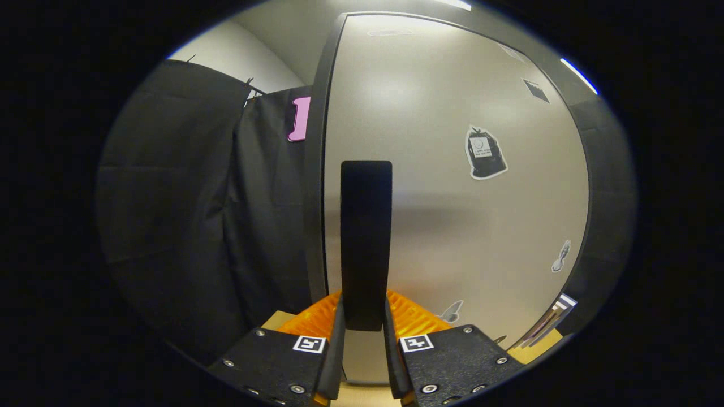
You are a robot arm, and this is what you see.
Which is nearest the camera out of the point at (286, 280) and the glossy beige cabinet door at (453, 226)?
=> The glossy beige cabinet door at (453, 226).
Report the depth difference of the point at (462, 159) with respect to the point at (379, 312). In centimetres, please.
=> 3.1 cm.
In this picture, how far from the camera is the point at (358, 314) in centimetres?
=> 10.9 cm.
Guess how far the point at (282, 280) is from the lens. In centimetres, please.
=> 81.3 cm.
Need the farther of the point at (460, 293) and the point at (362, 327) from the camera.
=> The point at (460, 293).
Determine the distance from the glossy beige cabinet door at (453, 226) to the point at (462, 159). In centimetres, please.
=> 6.8 cm.
